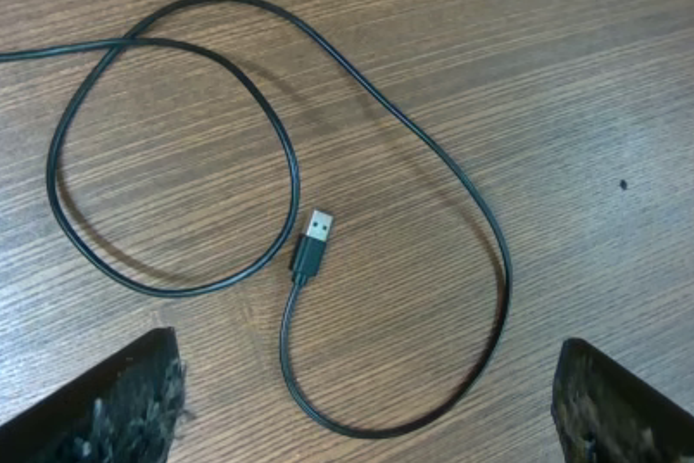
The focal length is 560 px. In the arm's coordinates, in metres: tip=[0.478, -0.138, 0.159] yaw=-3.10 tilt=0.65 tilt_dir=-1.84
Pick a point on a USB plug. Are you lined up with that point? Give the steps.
USB plug: pixel (315, 239)
Spot straight below the gripper: (290, 292)
Offset right in the picture ~ 0.009 m
Offset up in the picture ~ 0.025 m
Picture right, in the arm's axes = (cos(yaw), sin(yaw)) = (cos(-3.10), sin(-3.10)) = (-0.999, -0.042)
Picture up, in the arm's axes = (-sin(yaw), cos(yaw)) = (0.042, -0.999)
Move = offset right * picture right + offset up * picture up = 0.009 * (-0.999, -0.042) + 0.025 * (0.042, -0.999) = (-0.008, -0.025) m
Target = tip + move = (0.478, -0.138) + (-0.008, -0.025) = (0.470, -0.163) m
Distance to move = sqrt((-0.008)**2 + (-0.025)**2) = 0.026 m
Lined up (within 0.02 m)? 0.026 >= 0.02, so no
